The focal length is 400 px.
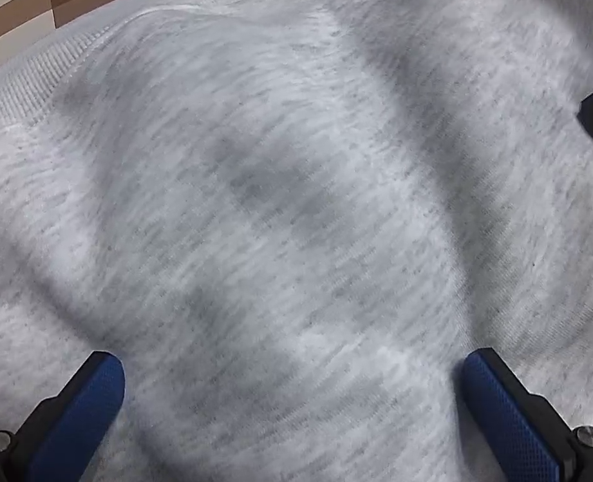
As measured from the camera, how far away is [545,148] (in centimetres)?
11.3

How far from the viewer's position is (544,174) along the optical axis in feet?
0.367

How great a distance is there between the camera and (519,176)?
0.115 meters

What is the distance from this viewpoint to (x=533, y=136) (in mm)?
115
